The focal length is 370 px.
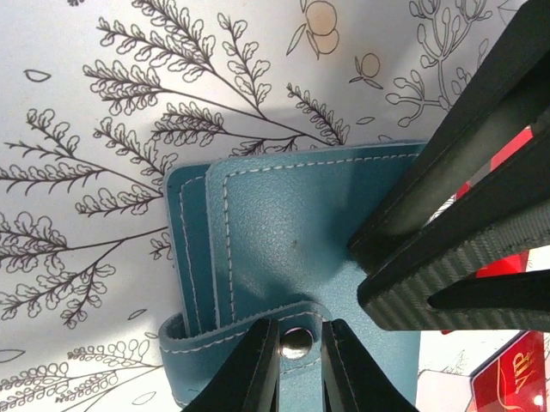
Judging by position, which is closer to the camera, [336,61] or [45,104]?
[45,104]

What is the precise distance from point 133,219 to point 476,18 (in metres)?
0.124

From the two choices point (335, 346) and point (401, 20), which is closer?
point (335, 346)

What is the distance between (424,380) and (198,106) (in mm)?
149

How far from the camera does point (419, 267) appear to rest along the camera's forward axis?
77 mm

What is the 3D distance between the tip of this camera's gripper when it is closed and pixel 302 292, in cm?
1.2

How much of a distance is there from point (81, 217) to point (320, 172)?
0.190 ft

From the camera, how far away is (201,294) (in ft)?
0.316

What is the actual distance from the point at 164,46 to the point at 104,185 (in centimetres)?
3.5

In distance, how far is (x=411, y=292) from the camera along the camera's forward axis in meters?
0.082

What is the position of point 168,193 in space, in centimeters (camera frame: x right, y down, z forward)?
(-2.6, -0.3, 9.3)

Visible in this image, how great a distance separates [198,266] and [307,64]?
61 mm

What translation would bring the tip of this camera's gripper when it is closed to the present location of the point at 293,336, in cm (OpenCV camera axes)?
(-0.2, 0.0, 0.2)

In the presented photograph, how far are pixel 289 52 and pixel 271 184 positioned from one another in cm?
3.7

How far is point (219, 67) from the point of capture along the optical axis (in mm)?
92

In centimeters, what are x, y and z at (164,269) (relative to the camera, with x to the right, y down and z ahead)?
(-2.9, 1.7, 10.0)

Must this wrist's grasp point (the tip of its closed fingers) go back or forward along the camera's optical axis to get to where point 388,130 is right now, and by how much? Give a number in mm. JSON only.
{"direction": "forward", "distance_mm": 22}

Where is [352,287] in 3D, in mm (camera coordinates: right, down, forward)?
(23, 24, 107)

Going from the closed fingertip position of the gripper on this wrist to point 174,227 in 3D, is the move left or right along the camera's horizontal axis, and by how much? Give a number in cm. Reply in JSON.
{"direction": "left", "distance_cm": 3.2}

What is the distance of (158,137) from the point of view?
0.296ft

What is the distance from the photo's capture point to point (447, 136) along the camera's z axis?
8.7 centimetres

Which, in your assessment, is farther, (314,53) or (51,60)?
(314,53)

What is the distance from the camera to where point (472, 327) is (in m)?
0.086

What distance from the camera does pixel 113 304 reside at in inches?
3.81

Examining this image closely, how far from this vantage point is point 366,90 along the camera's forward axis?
0.361 ft
